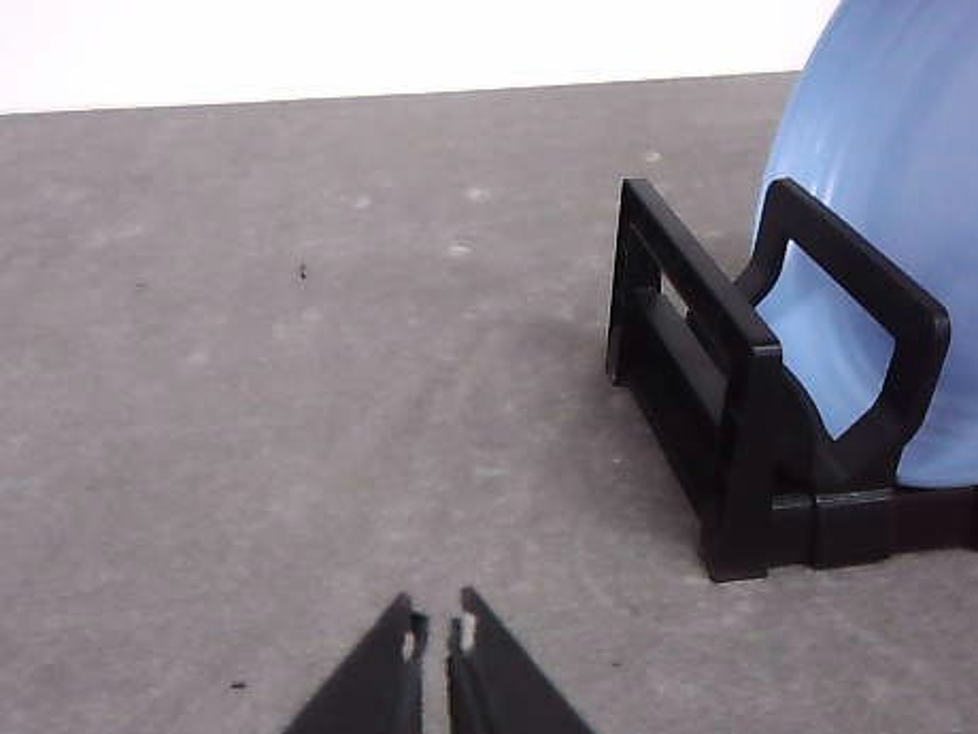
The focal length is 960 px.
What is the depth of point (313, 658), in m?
0.27
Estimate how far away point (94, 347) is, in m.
0.41
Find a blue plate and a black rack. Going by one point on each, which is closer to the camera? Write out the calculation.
Blue plate: at (934, 124), depth ~ 33.2 cm
Black rack: at (783, 492), depth ~ 28.5 cm
Compare the depths: 28.5 < 33.2
Closer: black rack
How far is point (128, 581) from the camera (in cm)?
29.3
